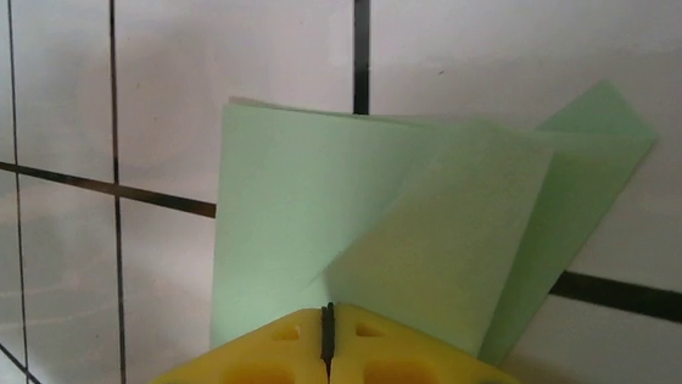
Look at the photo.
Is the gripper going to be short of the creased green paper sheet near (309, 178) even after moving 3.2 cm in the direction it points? Nope.
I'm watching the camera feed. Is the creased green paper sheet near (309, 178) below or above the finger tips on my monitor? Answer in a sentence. In the image, the creased green paper sheet near (309, 178) is above the finger tips.
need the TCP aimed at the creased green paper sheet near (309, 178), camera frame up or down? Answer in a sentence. It has to go up to point at the creased green paper sheet near (309, 178).
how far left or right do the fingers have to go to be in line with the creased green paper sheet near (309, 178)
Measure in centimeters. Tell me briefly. Around 0.4 cm left.
